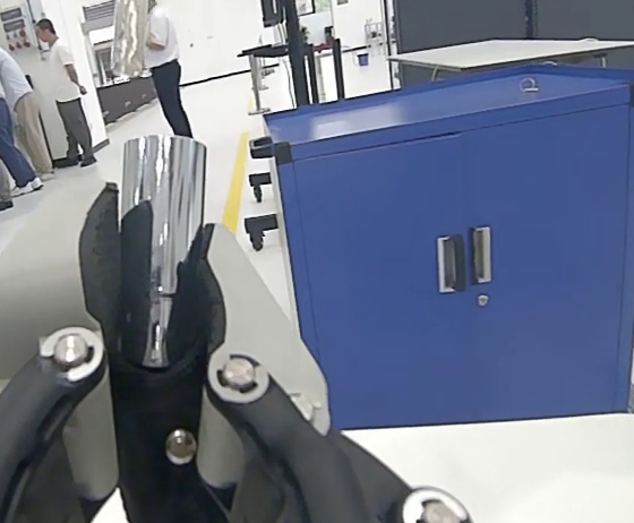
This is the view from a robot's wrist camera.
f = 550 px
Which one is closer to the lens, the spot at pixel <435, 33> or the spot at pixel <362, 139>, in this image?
the spot at pixel <362, 139>
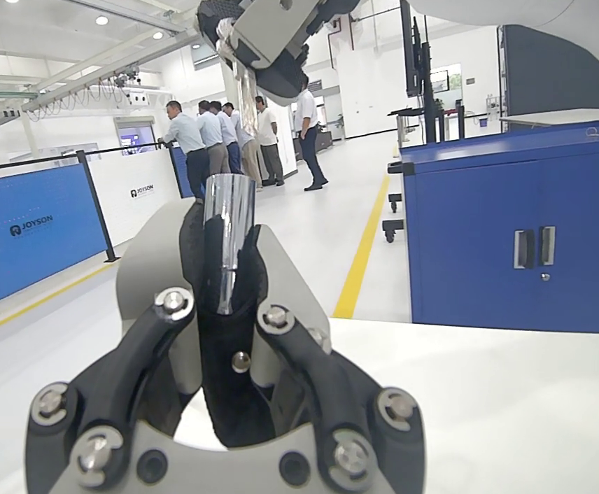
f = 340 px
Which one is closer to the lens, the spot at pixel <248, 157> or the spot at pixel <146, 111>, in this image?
the spot at pixel <248, 157>
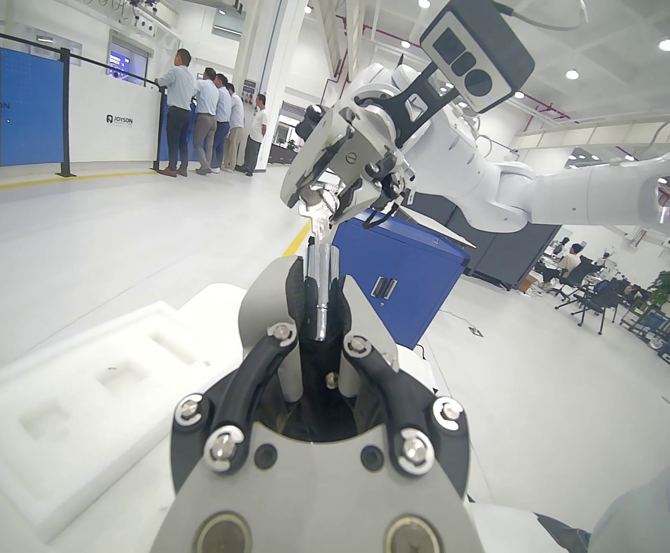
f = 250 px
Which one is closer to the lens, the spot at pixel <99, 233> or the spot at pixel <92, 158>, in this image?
the spot at pixel <99, 233>
